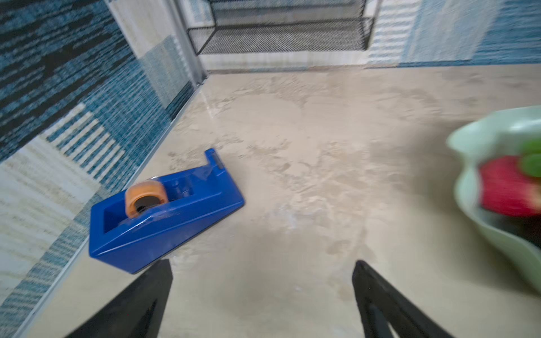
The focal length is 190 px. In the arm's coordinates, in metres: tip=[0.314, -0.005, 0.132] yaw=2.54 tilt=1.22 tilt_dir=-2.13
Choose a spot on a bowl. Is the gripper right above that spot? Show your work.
Bowl: pixel (468, 140)
Where the gripper would land: (274, 310)
Offset right in the image ~ 0.216 m
Offset up in the image ~ 0.122 m
Image right, in the arm's axes = (cos(yaw), sin(yaw)) = (cos(2.54), sin(2.54)) = (-0.824, 0.566)
Image up, in the arm's axes = (-sin(yaw), cos(yaw)) = (-0.566, -0.824)
Move = offset right * image right + offset up * image up = 0.216 * (-0.824, 0.566) + 0.122 * (-0.566, -0.824) = (-0.247, 0.022) m
Goal = tip + move = (0.314, -0.005) + (-0.247, 0.022) = (0.067, 0.017) m
Distance to move = sqrt((-0.247)**2 + 0.022**2) = 0.248 m
Lined up (within 0.02 m)? 0.248 >= 0.02, so no
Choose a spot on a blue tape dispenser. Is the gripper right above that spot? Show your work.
Blue tape dispenser: pixel (164, 211)
Where the gripper would land: (274, 310)
Offset right in the image ~ -0.102 m
Offset up in the image ~ 0.072 m
Image right, in the arm's axes = (cos(yaw), sin(yaw)) = (cos(2.54), sin(2.54)) = (-0.824, 0.566)
Image up, in the arm's axes = (-sin(yaw), cos(yaw)) = (-0.566, -0.824)
Move = offset right * image right + offset up * image up = -0.102 * (-0.824, 0.566) + 0.072 * (-0.566, -0.824) = (0.043, -0.117) m
Goal = tip + move = (0.314, -0.005) + (0.043, -0.117) = (0.357, -0.122) m
Distance to move = sqrt(0.043**2 + (-0.117)**2) = 0.125 m
Lined up (within 0.02 m)? 0.125 >= 0.02, so no
